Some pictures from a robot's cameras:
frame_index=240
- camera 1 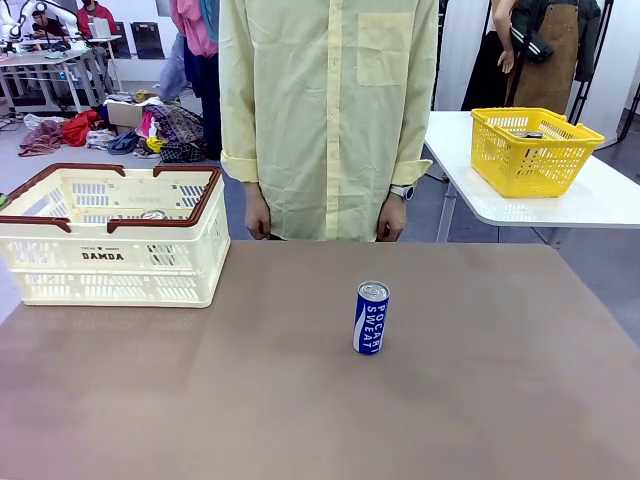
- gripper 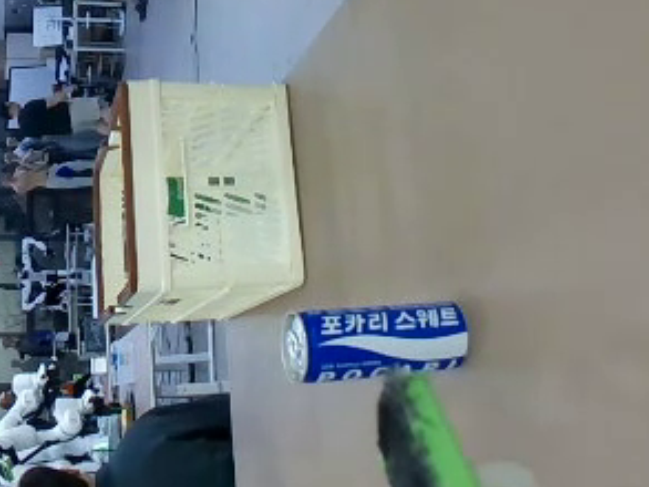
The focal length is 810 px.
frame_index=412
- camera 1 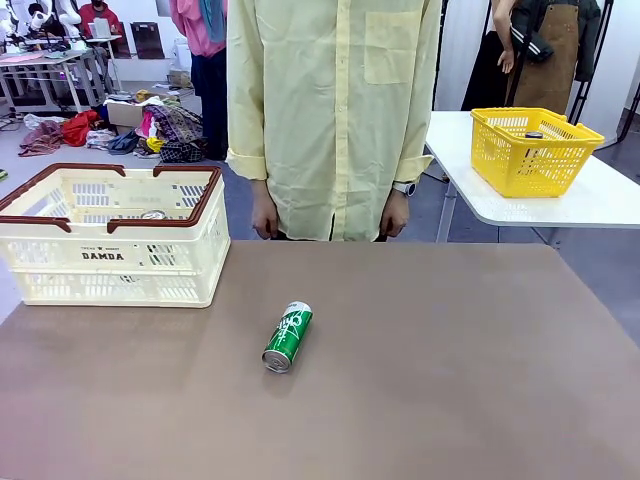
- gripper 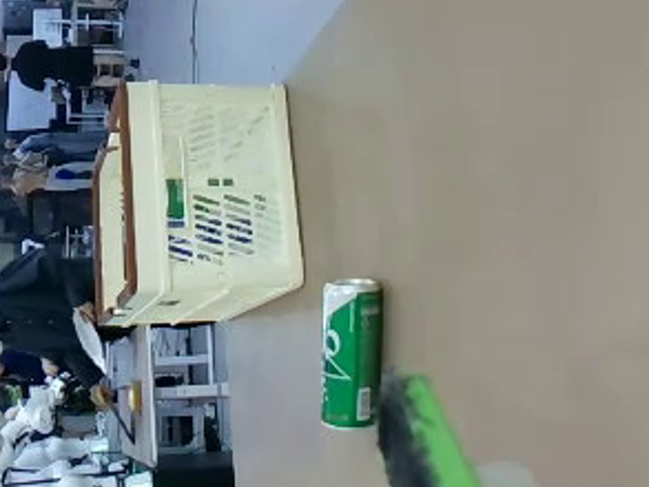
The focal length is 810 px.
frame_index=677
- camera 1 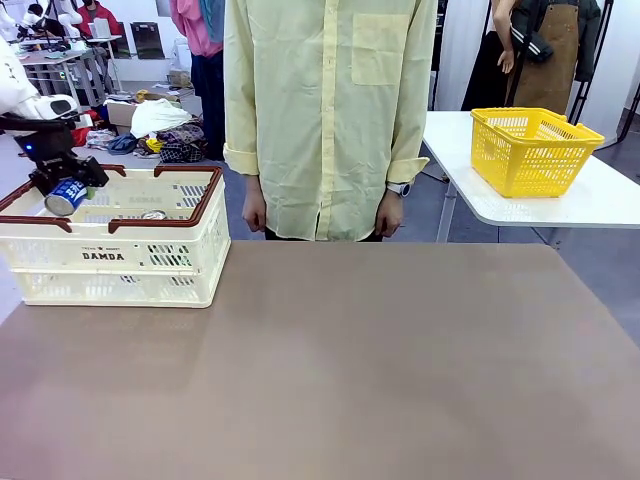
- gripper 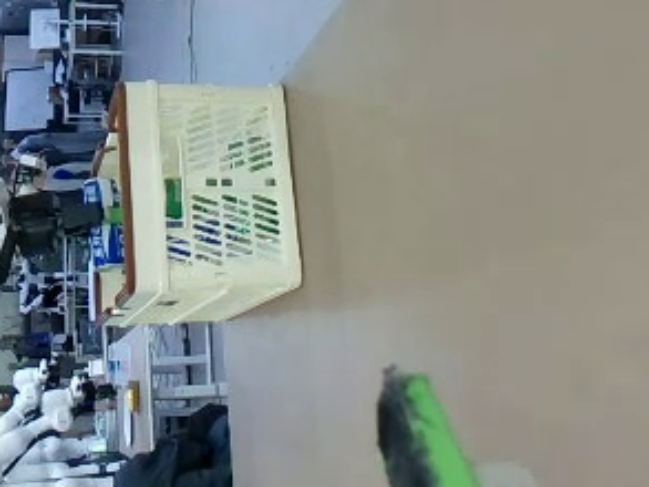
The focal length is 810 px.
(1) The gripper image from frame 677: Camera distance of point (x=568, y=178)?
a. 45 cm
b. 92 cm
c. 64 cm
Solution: a
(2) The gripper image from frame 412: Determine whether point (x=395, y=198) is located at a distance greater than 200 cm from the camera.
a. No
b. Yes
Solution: a
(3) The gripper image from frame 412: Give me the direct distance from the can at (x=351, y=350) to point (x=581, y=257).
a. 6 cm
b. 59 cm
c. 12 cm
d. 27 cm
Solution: d
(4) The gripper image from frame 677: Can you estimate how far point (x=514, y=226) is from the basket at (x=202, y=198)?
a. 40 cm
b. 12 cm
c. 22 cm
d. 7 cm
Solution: a
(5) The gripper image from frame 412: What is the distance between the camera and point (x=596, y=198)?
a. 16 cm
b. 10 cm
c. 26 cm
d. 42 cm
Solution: d
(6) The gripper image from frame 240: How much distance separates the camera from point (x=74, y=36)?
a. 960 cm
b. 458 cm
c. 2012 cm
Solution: b
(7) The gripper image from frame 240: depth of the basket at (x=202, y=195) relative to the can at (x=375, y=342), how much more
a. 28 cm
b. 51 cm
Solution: a
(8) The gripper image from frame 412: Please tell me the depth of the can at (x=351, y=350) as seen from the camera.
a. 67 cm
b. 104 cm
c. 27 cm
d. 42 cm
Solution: a
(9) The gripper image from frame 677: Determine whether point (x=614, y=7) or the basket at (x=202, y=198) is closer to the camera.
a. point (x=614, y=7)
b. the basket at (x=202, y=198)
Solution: a
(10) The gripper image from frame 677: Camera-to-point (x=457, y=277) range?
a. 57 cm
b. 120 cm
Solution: a
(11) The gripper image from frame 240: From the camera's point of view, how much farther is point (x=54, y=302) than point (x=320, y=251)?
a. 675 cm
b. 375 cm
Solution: b
